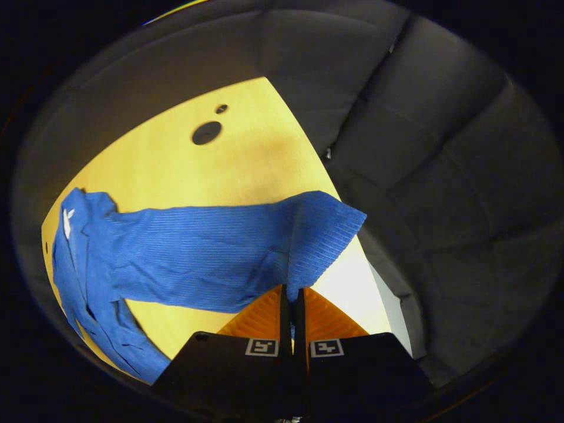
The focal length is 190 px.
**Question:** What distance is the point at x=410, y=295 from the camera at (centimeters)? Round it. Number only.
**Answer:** 69

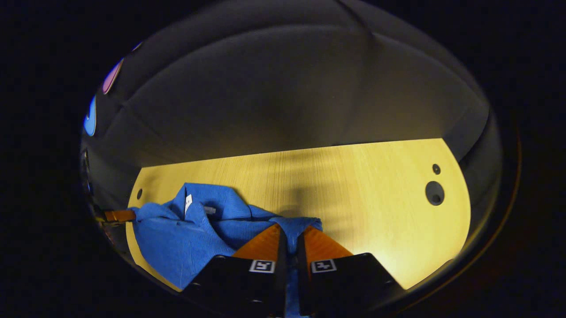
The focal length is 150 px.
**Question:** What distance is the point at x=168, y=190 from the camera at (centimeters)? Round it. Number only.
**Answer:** 27

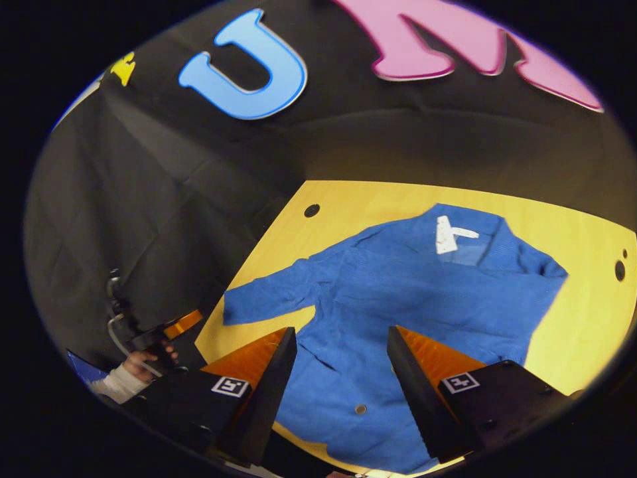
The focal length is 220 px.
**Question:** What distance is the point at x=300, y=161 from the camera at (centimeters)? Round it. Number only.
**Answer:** 62

